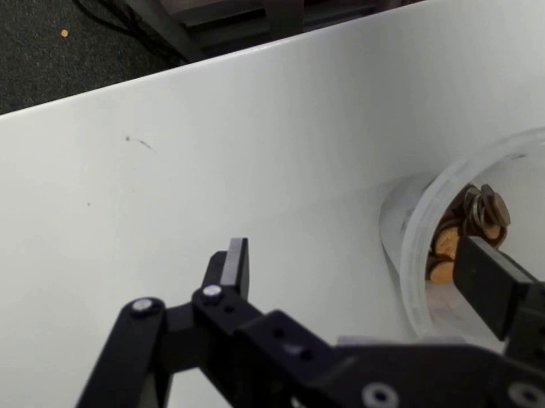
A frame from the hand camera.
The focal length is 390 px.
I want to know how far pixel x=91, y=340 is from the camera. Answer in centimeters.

29.3 centimeters

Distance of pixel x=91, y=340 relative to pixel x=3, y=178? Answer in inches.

5.4 inches

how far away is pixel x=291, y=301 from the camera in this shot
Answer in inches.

10.9 inches

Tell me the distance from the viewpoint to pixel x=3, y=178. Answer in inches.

11.3 inches

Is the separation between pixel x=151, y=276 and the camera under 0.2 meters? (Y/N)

N

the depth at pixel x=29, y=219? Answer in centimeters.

28.8 centimeters

